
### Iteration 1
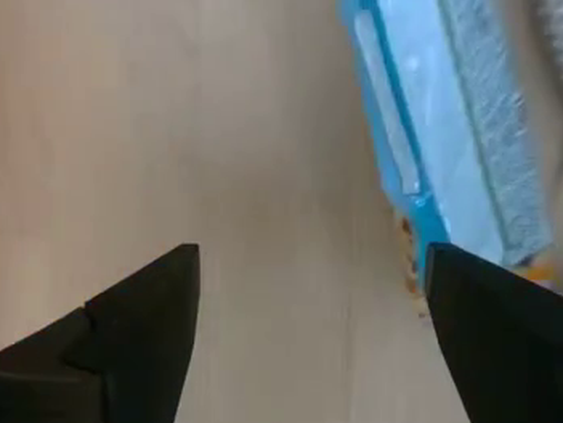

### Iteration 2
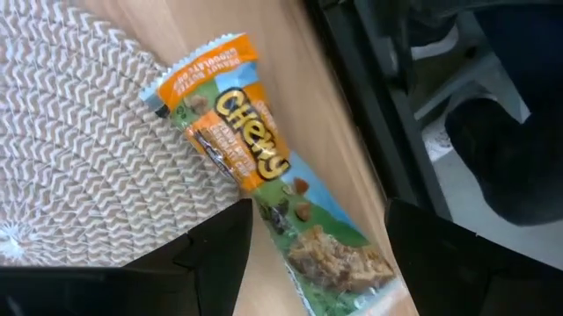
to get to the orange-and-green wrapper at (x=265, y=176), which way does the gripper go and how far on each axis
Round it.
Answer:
left: 2 cm, up: 1 cm and forward: 1 cm
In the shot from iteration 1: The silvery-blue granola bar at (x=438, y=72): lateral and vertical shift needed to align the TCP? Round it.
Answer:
right: 4 cm and up: 4 cm
